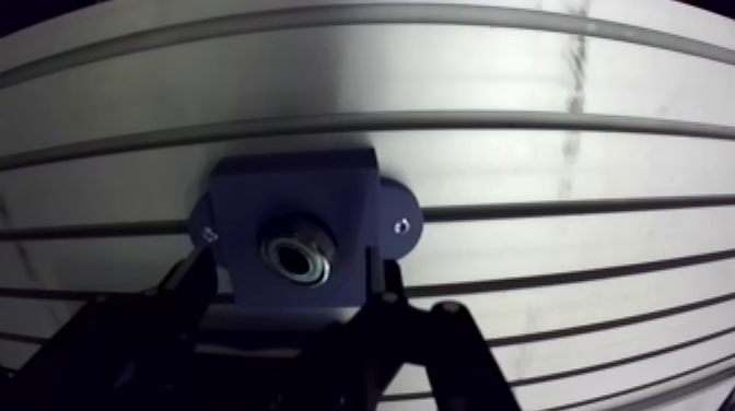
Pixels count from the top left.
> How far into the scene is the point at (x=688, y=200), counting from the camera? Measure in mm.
That's 221mm.
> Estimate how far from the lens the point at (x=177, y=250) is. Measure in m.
It's 0.219m away.
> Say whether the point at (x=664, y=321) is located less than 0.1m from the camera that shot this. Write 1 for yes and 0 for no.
0
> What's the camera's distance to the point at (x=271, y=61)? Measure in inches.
That's 6.9in.
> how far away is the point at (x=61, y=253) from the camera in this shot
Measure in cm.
The depth is 21.7cm.
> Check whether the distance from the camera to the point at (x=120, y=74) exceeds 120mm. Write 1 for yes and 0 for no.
1
